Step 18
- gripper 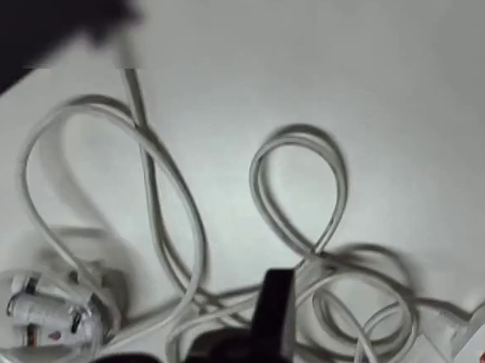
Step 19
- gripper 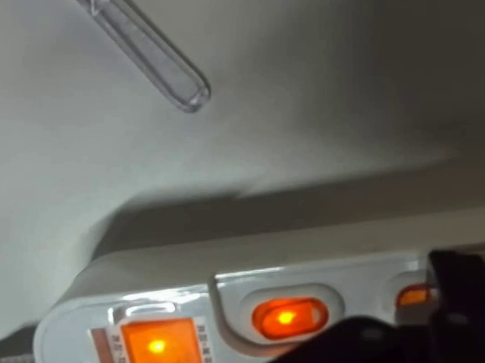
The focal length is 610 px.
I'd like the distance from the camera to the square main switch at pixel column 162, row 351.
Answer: About 18.5 centimeters.
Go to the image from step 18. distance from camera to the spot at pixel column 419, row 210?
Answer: Its depth is about 55.3 centimeters.
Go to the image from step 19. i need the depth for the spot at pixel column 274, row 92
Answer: I'd estimate 19.7 centimeters.
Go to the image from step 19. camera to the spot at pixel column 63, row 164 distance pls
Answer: That's 21.1 centimeters.
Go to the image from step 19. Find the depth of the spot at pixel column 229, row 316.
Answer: 18.1 centimeters, roughly.
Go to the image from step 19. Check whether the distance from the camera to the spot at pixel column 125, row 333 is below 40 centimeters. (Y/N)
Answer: Y
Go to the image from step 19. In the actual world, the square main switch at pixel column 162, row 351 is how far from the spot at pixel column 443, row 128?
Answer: roughly 11.2 centimeters
